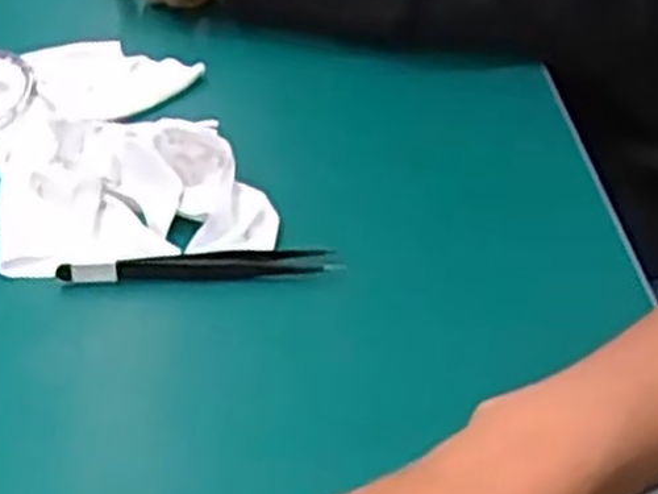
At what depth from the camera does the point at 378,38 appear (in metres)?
0.633

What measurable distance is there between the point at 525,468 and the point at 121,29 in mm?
485

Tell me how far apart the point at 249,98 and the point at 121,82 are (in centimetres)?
7.6

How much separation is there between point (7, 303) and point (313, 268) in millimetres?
136

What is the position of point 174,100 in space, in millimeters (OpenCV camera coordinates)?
(-89, -83, 596)

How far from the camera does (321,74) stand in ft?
2.016

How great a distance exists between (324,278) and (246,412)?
7.5cm

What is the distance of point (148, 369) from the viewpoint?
1.394 ft

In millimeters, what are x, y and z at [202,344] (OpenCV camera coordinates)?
(-54, 42, 436)

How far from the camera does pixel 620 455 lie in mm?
317

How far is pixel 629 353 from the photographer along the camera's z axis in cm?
34.7

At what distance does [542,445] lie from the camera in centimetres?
32.1

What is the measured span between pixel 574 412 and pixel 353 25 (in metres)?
0.355

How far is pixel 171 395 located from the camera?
41.7 centimetres

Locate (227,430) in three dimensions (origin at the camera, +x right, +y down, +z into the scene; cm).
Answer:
(-4.1, 7.3, 41.0)

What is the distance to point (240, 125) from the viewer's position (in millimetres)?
594

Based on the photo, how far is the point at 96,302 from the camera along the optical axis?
45.5 centimetres
